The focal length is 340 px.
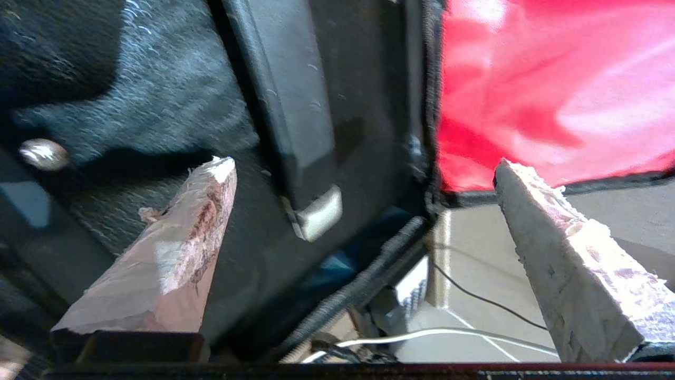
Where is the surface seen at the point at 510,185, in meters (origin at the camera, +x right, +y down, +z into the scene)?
(0.057, -0.002, 0.114)

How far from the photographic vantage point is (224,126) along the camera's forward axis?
129mm

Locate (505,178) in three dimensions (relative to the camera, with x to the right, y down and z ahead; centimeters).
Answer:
(5.7, -0.5, 11.7)

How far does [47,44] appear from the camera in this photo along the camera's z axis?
89mm

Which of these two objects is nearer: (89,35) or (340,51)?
(89,35)

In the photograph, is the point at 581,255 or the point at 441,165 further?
the point at 441,165

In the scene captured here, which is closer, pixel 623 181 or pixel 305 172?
pixel 305 172

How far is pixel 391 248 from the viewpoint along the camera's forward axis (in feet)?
0.762

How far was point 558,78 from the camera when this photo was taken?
199mm

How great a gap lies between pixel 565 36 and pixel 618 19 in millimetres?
24

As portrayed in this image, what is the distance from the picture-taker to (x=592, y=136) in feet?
0.710

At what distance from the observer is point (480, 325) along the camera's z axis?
1.885 feet

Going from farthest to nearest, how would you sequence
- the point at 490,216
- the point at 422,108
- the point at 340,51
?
1. the point at 490,216
2. the point at 422,108
3. the point at 340,51

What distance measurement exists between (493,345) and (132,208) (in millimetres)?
648

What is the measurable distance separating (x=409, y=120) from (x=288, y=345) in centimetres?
15.0

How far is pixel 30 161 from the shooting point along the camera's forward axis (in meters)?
0.098

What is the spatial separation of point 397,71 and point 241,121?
0.315 ft

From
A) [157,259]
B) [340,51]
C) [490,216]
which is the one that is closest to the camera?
[157,259]

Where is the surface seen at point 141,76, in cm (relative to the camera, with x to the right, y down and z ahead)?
(-6.1, -3.6, 10.5)

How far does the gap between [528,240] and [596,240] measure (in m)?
0.018

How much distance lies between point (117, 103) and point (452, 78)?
0.180 metres

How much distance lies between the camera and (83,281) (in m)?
0.120

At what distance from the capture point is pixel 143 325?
0.212 feet
